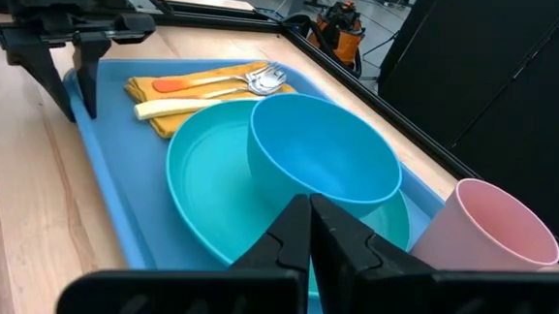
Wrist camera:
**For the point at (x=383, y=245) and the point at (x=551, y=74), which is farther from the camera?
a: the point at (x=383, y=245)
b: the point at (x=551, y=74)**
b: the point at (x=551, y=74)

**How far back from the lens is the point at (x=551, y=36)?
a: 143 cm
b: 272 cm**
a: 143 cm

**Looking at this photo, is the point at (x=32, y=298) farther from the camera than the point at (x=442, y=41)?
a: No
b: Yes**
a: No

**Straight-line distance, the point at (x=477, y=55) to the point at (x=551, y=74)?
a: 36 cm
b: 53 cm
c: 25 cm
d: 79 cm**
a: 36 cm

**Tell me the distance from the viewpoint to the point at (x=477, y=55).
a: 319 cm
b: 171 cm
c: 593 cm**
b: 171 cm

